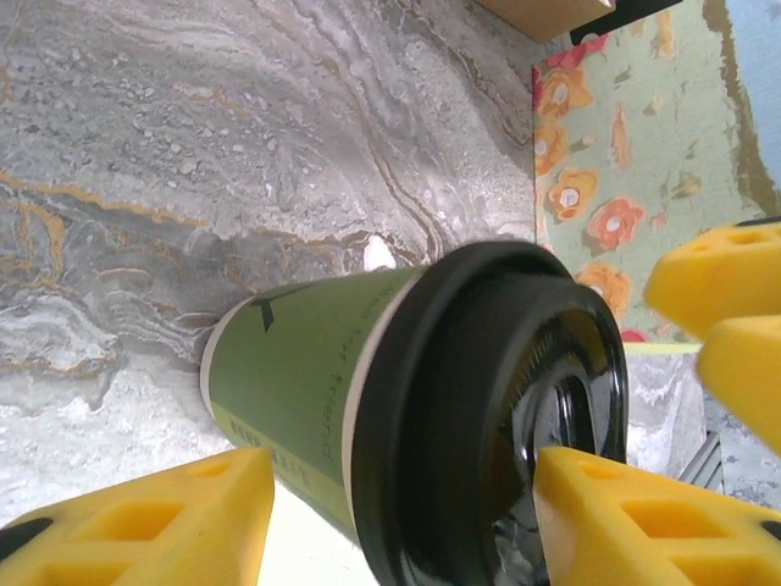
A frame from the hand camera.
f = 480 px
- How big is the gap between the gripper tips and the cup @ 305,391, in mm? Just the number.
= 30
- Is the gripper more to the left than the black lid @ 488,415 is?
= Yes.
